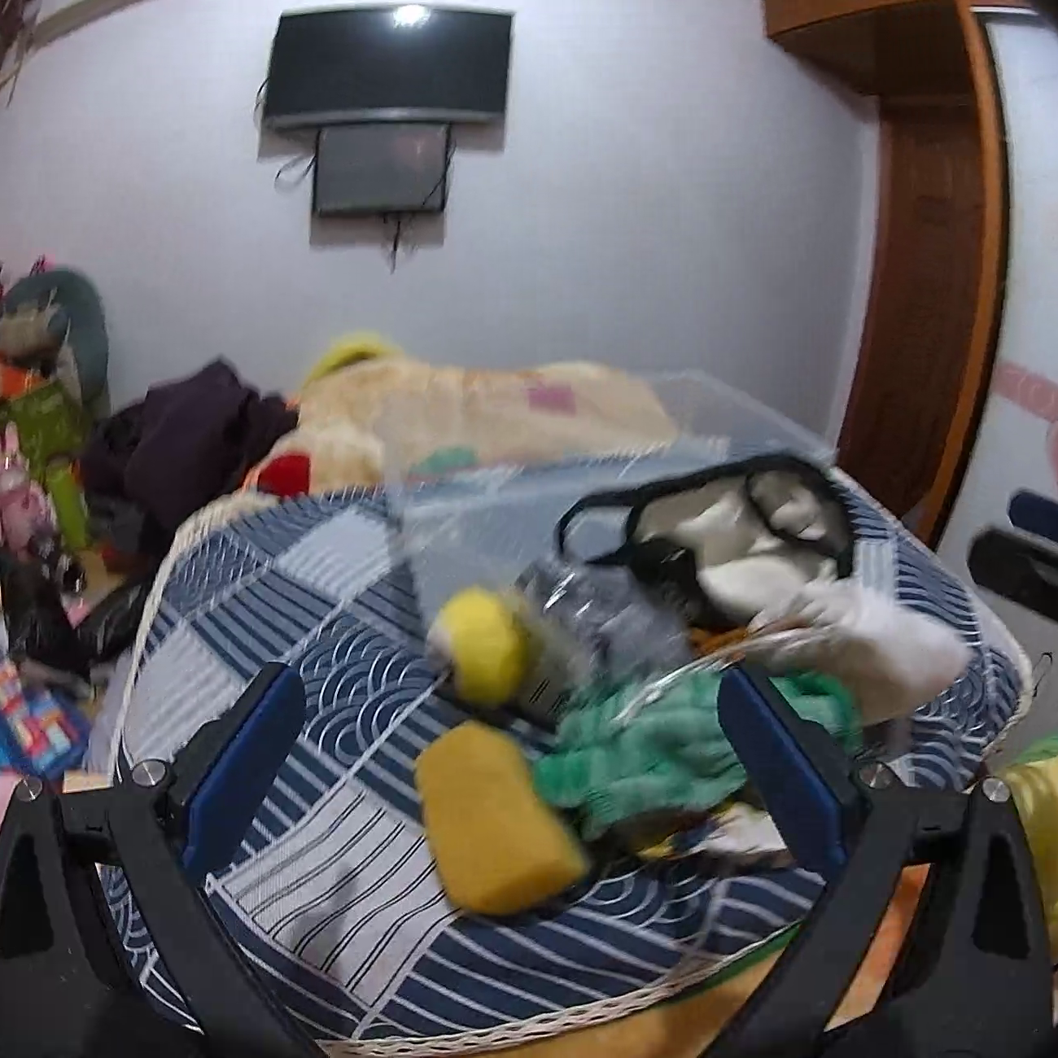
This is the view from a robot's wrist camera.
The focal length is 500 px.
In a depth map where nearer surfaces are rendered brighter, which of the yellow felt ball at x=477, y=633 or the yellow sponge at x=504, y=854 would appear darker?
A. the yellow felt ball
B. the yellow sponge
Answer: A
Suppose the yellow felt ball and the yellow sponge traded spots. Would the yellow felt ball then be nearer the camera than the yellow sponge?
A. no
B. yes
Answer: B
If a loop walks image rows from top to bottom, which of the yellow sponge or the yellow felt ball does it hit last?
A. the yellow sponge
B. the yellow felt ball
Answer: A
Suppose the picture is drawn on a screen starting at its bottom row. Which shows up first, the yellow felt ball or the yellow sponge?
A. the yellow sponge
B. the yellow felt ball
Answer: A
